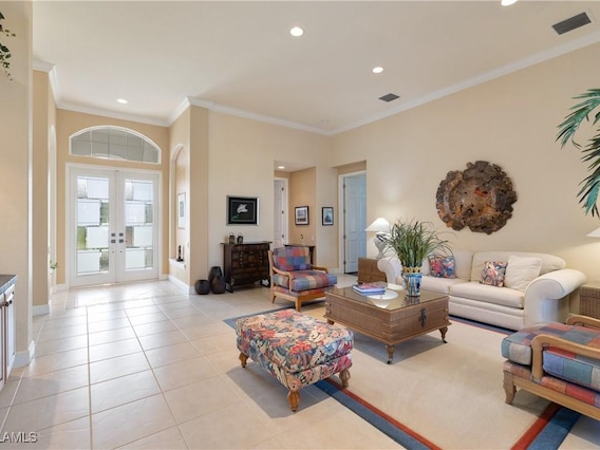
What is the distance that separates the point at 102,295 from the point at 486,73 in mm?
7378

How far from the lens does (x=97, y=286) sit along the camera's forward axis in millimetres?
6268

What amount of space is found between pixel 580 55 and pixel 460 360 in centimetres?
406

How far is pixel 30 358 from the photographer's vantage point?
2.96m

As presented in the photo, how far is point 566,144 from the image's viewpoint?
395 centimetres

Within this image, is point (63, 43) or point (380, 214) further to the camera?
point (380, 214)

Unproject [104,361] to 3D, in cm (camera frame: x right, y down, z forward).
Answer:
(-189, 132, 300)

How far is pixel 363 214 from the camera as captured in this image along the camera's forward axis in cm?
830

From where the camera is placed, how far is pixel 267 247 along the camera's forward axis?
6.25m

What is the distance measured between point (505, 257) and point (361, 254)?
417 cm

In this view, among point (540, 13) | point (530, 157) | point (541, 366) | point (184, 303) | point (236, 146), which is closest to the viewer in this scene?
point (541, 366)

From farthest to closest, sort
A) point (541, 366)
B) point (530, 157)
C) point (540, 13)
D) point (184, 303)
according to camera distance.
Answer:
point (184, 303) → point (530, 157) → point (540, 13) → point (541, 366)

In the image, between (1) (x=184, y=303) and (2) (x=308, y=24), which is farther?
(1) (x=184, y=303)

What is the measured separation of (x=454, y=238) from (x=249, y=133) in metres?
4.41

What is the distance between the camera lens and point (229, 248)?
5.87 metres

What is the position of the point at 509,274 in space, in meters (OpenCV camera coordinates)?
(2.78, 0.65, 4.07)

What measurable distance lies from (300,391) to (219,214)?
4.19m

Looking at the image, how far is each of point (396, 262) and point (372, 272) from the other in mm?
1022

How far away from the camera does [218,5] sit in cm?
319

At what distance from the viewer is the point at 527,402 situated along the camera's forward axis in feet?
7.42

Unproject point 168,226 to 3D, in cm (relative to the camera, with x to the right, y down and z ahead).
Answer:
(-298, 3, 702)

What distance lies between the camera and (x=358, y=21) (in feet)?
11.3

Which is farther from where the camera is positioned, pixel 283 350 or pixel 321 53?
pixel 321 53
